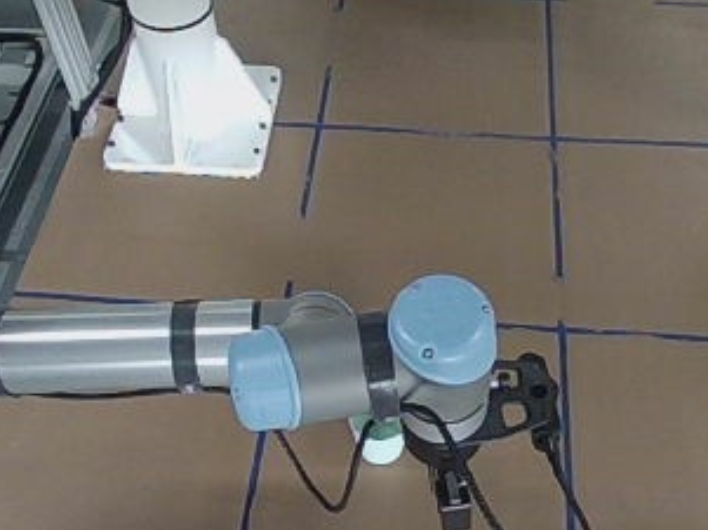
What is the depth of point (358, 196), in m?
1.391
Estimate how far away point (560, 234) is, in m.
1.347
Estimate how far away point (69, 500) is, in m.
1.088
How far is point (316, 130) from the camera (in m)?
1.474
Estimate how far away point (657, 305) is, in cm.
126.3
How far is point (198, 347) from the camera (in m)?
0.729
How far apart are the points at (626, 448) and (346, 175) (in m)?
0.627
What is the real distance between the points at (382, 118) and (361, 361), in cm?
97.3
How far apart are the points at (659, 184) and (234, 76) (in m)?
0.708
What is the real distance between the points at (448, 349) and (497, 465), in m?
0.548
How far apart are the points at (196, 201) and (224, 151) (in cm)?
10.5
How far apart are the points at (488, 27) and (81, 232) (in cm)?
84.3
